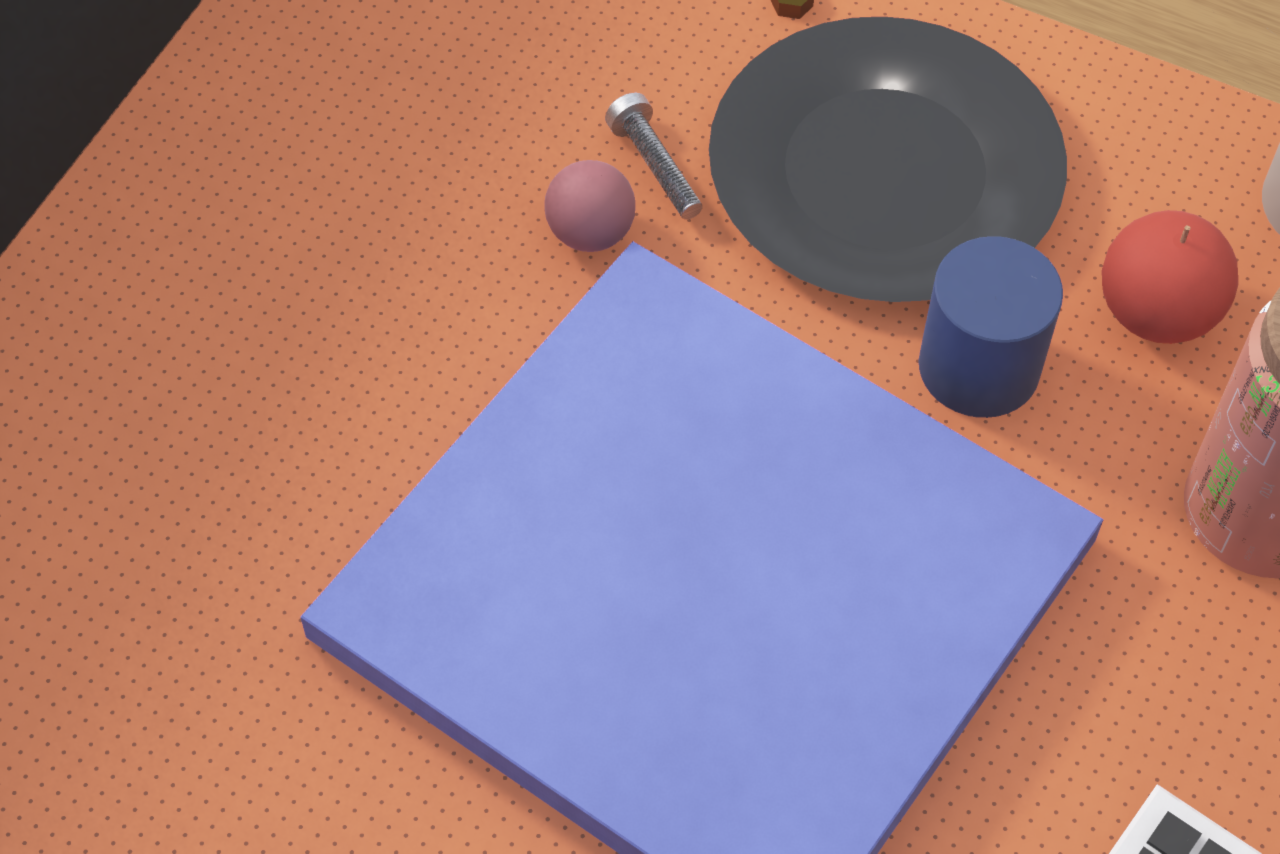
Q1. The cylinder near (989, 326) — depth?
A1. About 0.982 m.

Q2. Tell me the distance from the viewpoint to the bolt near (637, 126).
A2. About 1.098 m.

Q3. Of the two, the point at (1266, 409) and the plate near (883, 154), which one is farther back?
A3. The plate near (883, 154).

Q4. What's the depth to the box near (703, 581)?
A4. About 0.966 m.

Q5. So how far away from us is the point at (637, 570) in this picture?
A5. About 0.968 m.

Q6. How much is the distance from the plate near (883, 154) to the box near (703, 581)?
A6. About 0.259 m.

